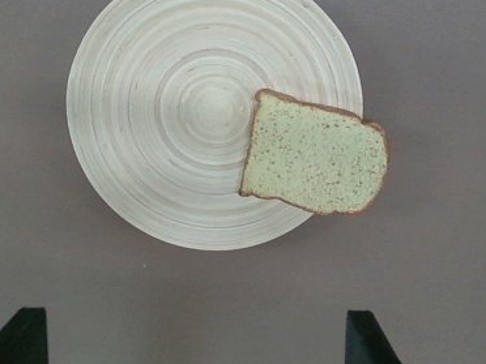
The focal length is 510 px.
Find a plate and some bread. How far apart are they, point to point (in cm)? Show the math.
Plate: at (173, 63), depth ≈ 53.0 cm
Bread: at (315, 158), depth ≈ 51.5 cm
Difference across the image ≈ 17.6 cm
Depth difference = 53.0 - 51.5 = 1.5 cm
Total distance = √(difference across the image² + depth difference²) = √(17.6² + 1.5²) = 17.7 cm
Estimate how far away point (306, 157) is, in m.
0.518
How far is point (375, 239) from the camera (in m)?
0.593
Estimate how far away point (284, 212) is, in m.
0.546
